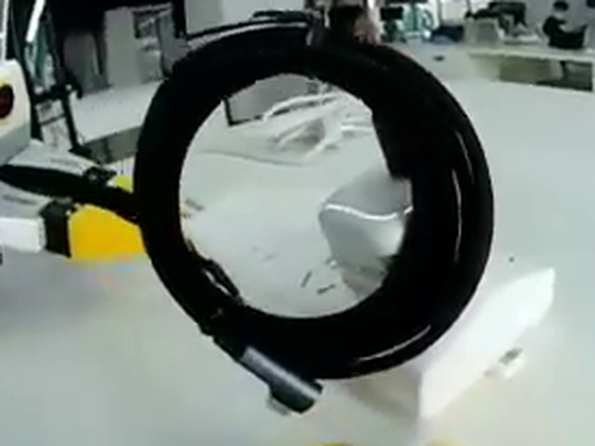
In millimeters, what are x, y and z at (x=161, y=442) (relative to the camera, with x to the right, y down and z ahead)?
(-55, 80, 154)

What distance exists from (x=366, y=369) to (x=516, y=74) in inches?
122.04

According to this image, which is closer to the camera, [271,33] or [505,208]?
[271,33]

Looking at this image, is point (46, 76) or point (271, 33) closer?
point (271, 33)

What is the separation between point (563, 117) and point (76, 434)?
0.673 m

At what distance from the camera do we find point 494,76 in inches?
100.81

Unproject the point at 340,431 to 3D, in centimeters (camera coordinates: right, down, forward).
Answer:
(1.3, 7.3, 14.8)

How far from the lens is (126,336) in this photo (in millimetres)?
225

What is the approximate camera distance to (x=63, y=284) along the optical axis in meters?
0.295

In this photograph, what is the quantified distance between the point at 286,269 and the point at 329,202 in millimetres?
116

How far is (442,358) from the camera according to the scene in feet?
0.460

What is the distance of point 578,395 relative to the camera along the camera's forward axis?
0.451 feet

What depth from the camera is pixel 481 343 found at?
154 mm

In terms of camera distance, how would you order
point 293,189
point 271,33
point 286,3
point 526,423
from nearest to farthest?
1. point 271,33
2. point 526,423
3. point 293,189
4. point 286,3

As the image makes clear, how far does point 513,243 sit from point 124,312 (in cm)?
23.6

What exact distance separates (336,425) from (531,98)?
0.800m

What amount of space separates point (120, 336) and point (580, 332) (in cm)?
22.7

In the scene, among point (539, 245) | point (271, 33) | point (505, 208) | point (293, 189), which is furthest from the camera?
point (293, 189)

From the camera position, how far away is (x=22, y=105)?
0.267 metres

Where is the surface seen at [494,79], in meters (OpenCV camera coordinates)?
(1.190, -0.923, 2.565)

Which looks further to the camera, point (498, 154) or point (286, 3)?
point (286, 3)

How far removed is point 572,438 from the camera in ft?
0.396

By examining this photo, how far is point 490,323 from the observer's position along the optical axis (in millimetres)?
155
